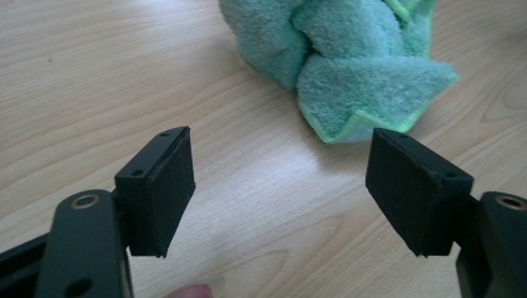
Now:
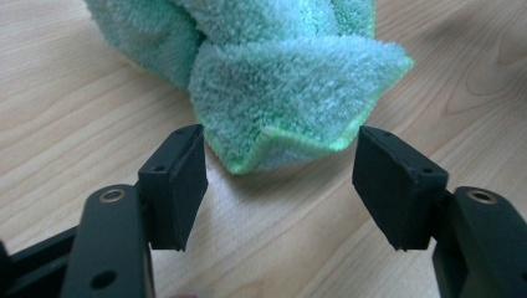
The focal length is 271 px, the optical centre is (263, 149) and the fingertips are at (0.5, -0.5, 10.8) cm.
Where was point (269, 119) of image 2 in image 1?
[358, 106]
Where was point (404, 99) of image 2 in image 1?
[449, 106]
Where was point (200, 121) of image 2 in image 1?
[304, 107]
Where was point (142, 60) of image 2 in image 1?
[260, 65]
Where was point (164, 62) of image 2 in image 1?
[278, 68]
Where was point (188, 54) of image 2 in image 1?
[297, 63]
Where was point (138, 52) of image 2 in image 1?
[261, 60]
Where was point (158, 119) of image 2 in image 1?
[268, 107]
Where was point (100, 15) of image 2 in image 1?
[247, 36]
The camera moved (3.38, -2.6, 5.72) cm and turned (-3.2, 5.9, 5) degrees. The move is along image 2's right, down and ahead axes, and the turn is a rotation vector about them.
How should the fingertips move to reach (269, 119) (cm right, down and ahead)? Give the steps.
Match in image 1: (358, 106)
Lens distortion: small
Without the rotation = (358, 106) rotated by (3.2, -5.9, -5) degrees = (324, 85)
Disparity in x = 324 - 269 = 55 px
Pixels from centre = 324 - 263 = 61 px
Depth = (focal length * move right - pixels from centre * move ahead) / disparity = (271 * 3.38 - 61 * 5.72) / 55 = (915.98 - 348.92) / 55 = 567.06 / 55 = 10.3 cm
Right of the camera = (x - centre x) * depth / focal length = (269 - 263) * 10.3 / 271 = 0.2 cm
Down from the camera = (y - centre y) * depth / focal length = (119 - 149) * 10.3 / 271 = -1.1 cm
From the fingertips = (right, down, depth) - fingertips = (0.2, -1.1, 10.3) - (0.5, -0.5, 10.8) = (-0.3, -0.6, -0.5) cm
Would closing now pinch that exact spot? yes
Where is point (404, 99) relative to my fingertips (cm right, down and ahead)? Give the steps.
Match in image 1: (449, 106)
Lens distortion: small
Without the rotation = (449, 106) rotated by (3.2, -5.9, -5) degrees = (408, 79)
Disparity in y = 79 - 99 = -20 px
Pixels from centre = 79 - 149 = -70 px
Depth = (focal length * move down - pixels from centre * move ahead) / disparity = (271 * (-2.6) - (-70) * 5.72) / (-20) = (-704.6 - (-400.4)) / (-20) = -304.2 / (-20) = 15.2 cm
Right of the camera = (x - centre x) * depth / focal length = (404 - 263) * 15.2 / 271 = 7.9 cm
Down from the camera = (y - centre y) * depth / focal length = (99 - 149) * 15.2 / 271 = -2.8 cm
From the fingertips = (right, down, depth) - fingertips = (7.9, -2.8, 15.2) - (0.5, -0.5, 10.8) = (7.4, -2.3, 4.4) cm
Would closing now pinch that exact spot? no
